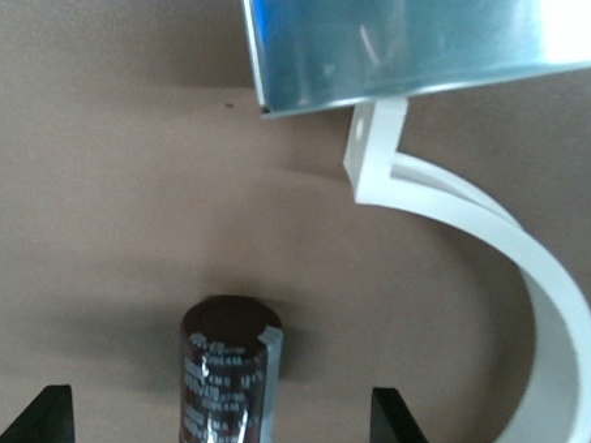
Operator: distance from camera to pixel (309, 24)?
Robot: Around 93 mm
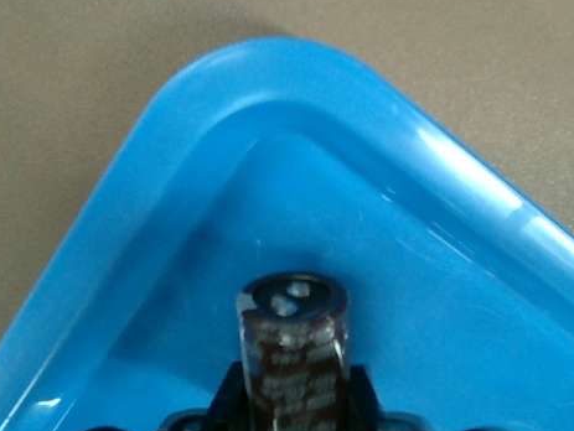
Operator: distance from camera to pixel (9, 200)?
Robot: Around 149 mm
